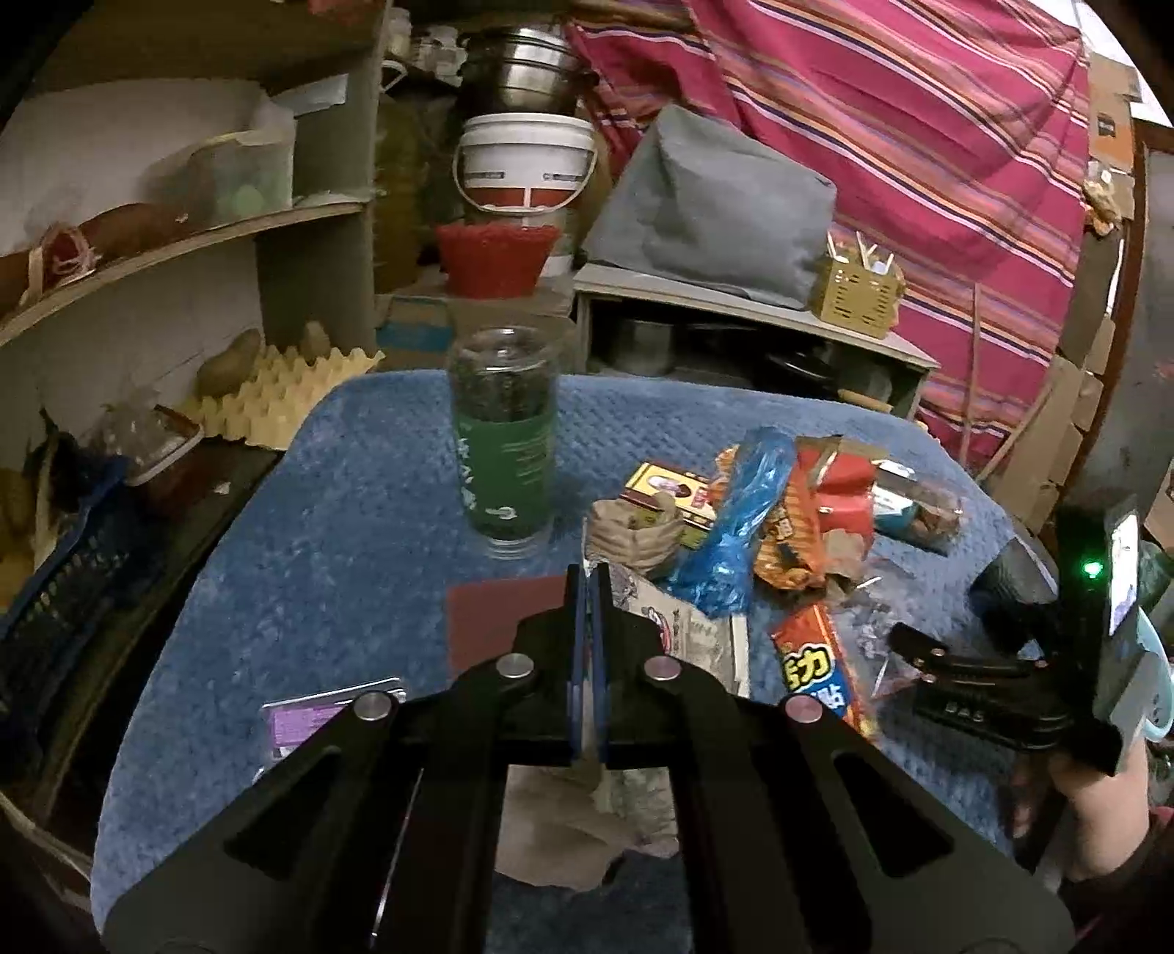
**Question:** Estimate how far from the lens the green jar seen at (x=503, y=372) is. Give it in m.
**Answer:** 0.204 meters

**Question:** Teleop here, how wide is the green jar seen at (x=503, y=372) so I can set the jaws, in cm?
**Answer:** 5.2 centimeters

